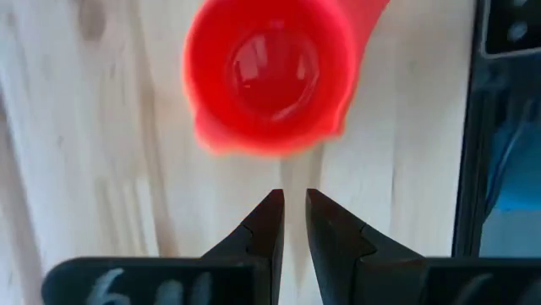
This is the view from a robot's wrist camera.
Query: The red cup: how do the jaws need to move on all three axes to get there?
Result: left by 0.9 centimetres, up by 5.8 centimetres and forward by 7.6 centimetres
